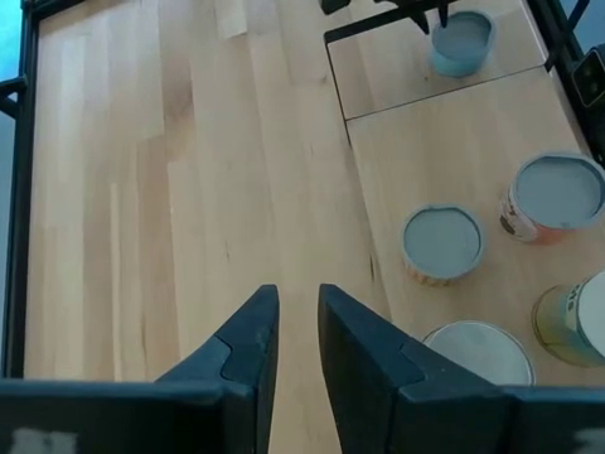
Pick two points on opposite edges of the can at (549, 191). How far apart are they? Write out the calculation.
Actual span ~ 6.1 cm
Edges: (534, 159), (569, 231)
Span in the image = sqrt((569 - 534)**2 + (231 - 159)**2) = 80 px
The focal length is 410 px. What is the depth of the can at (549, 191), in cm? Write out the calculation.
Depth = focal length * actual span / span in the image = 410 * 6.1 / 80 = 31.3 cm
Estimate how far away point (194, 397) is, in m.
0.04
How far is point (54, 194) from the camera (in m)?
0.62
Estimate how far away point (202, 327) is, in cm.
49.0
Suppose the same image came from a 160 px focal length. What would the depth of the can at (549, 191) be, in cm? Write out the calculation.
Depth = focal length * actual span / span in the image = 160 * 6.1 / 80 = 12.2 cm
